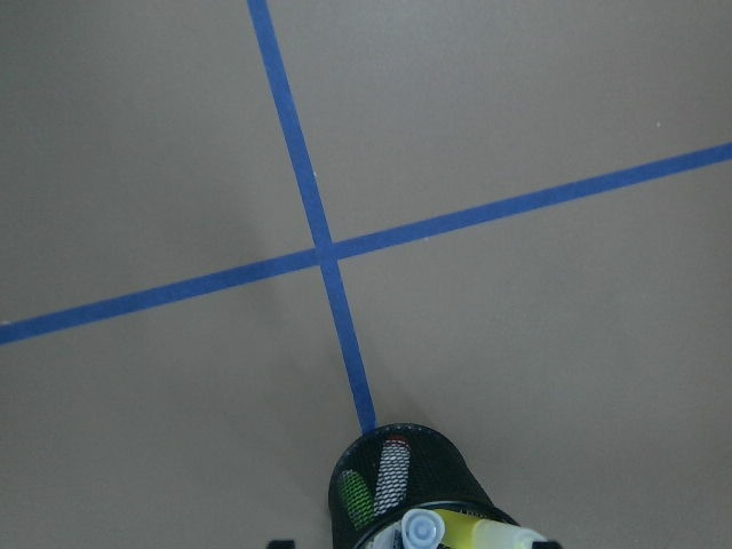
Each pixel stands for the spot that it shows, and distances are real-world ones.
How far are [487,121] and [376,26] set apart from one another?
0.081m

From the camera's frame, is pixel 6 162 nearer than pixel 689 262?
Yes

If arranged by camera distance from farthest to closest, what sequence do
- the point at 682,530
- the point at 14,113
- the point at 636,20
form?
1. the point at 682,530
2. the point at 636,20
3. the point at 14,113

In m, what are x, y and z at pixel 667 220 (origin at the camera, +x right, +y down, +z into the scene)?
(0.179, -0.031, 0.314)

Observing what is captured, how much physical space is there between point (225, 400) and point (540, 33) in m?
0.272

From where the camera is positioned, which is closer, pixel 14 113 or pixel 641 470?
pixel 14 113

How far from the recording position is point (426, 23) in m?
0.293

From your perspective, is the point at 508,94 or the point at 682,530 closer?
the point at 508,94

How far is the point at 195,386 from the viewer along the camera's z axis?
11.46 inches

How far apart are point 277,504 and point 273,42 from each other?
257 mm

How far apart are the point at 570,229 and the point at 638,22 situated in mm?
126

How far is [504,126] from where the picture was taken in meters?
0.300

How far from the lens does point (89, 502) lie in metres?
0.289

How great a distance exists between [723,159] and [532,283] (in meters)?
0.139

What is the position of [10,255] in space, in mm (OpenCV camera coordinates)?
(-187, -9, 277)

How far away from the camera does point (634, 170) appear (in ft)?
1.016

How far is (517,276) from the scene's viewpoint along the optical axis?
30.6cm

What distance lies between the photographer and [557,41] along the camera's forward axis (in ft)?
0.987

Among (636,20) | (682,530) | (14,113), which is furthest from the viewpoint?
(682,530)

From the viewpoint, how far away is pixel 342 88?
0.290 meters

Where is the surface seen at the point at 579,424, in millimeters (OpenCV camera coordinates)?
(128, 91, 316)

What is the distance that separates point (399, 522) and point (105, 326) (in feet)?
0.607

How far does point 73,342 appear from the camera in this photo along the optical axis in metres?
0.283
